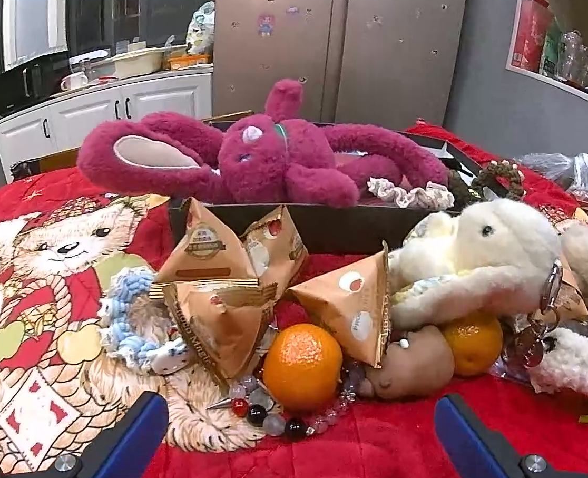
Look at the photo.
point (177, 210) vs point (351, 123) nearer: point (177, 210)
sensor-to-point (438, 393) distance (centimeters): 14.1
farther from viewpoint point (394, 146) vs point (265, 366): point (394, 146)
